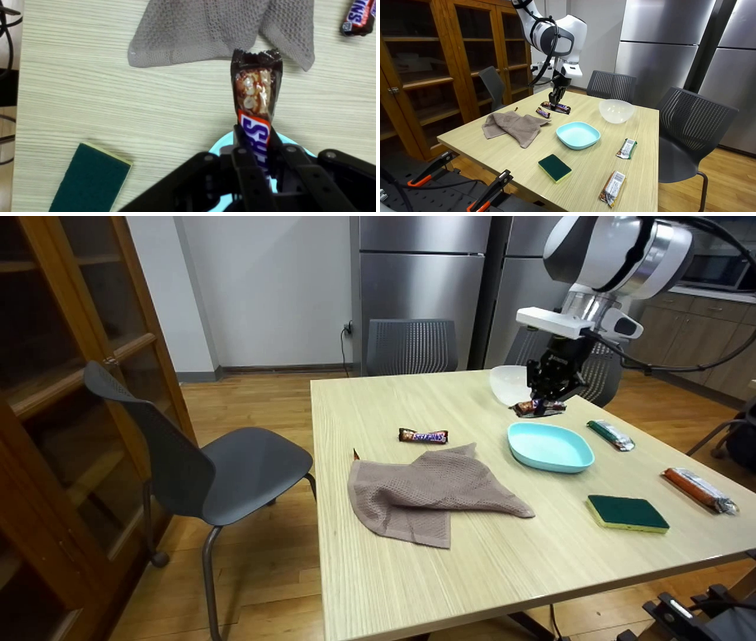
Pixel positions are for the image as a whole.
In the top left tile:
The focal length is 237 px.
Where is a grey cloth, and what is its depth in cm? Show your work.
Location: (195, 32)
Opposite edges: (134, 35), (313, 35)
Size in pixels = 313 − 134 = 179 px
True size ≈ 21.8 cm
Distance = focal length × true size / size in pixels = 237 × 21.8 / 179 = 28.9 cm
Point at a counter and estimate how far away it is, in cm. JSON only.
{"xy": [97, 98], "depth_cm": 31.1}
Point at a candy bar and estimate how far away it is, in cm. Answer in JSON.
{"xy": [253, 91], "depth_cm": 14.3}
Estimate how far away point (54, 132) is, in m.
0.312
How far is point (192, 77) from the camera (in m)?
0.312
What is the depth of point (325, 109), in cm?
31.8
